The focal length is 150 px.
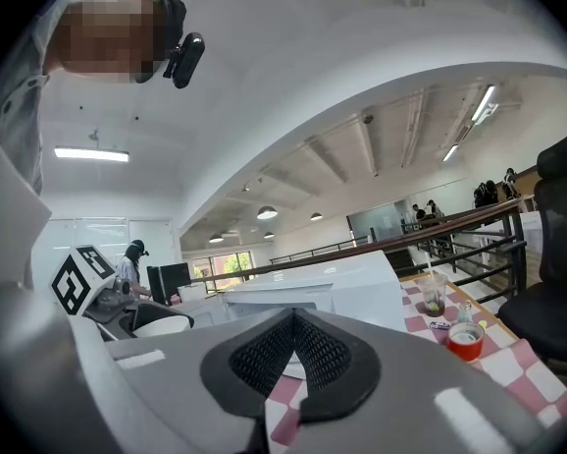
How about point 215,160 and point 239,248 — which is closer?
point 215,160

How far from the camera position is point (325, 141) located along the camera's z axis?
328.9 cm

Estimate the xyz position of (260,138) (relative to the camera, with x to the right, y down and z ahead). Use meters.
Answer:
(-0.267, -0.987, 1.522)

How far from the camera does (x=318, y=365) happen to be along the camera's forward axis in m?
0.07

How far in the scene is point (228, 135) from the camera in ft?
6.35

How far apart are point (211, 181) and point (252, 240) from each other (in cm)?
325.3

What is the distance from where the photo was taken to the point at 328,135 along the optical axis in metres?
2.99

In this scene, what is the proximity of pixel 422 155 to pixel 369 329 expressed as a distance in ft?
20.68

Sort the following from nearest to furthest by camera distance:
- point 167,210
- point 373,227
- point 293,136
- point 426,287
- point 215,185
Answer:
1. point 426,287
2. point 293,136
3. point 215,185
4. point 167,210
5. point 373,227

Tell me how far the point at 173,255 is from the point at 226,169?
2.24m

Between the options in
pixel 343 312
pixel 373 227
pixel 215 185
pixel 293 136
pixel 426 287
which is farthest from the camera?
pixel 373 227

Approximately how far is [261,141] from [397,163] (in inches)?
203.33

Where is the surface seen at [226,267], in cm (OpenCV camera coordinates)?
(-192.5, 134.1, 472.2)

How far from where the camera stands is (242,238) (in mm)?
5153

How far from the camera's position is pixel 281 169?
4021 mm

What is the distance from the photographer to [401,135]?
293.6cm

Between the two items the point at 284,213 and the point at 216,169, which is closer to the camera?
the point at 216,169

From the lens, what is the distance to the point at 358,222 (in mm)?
4773

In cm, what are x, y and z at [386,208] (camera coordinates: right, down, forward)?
(340.6, -63.7, 429.0)

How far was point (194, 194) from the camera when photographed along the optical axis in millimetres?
2550

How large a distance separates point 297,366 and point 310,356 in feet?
1.03

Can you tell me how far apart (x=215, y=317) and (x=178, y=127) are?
127.19 inches
